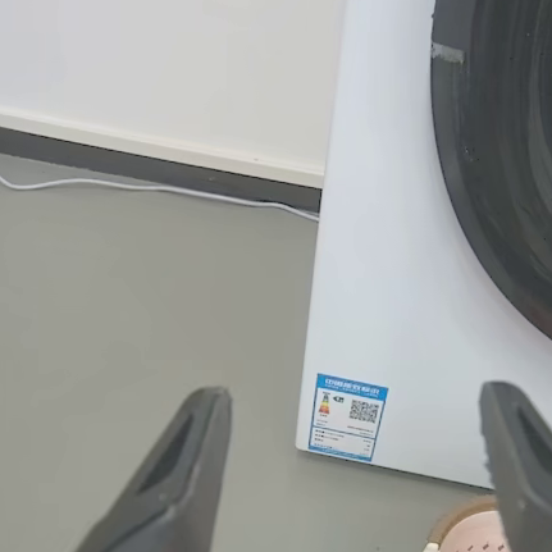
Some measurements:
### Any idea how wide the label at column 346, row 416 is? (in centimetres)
6.5

